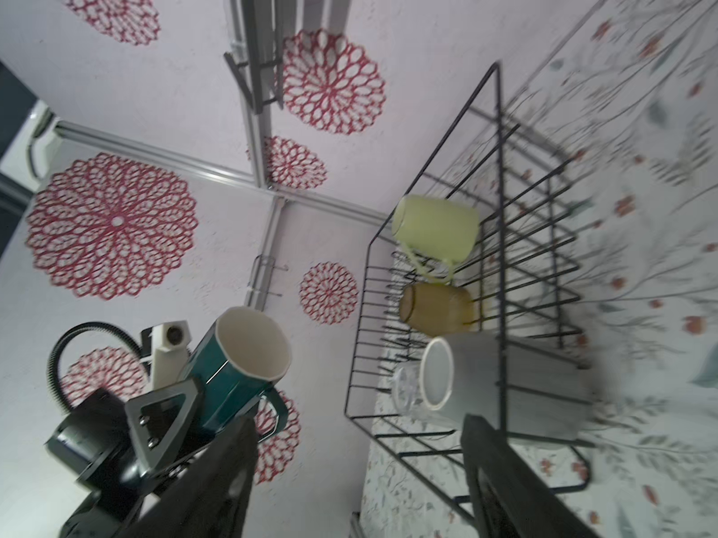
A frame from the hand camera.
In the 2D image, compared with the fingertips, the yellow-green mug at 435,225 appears higher.
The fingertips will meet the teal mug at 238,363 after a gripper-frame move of 0.105 meters left, 0.109 meters down and 0.140 meters forward.
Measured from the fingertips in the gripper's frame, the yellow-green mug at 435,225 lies 0.107 meters right, 0.054 meters down and 0.319 meters forward.
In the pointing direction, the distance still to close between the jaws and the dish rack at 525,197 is 0.304 meters.
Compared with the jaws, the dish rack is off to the right.
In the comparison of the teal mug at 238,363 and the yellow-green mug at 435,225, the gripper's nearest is the teal mug.
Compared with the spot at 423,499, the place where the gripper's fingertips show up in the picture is higher.
